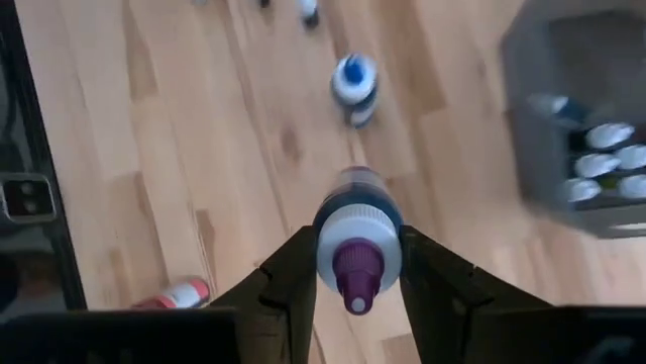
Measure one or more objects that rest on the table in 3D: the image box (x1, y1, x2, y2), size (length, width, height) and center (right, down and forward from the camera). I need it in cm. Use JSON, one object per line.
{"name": "bottle with blue cap", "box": [331, 54, 378, 128], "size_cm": [3.2, 3.1, 10.3], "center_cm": [2.7, -6.4, 26.0]}

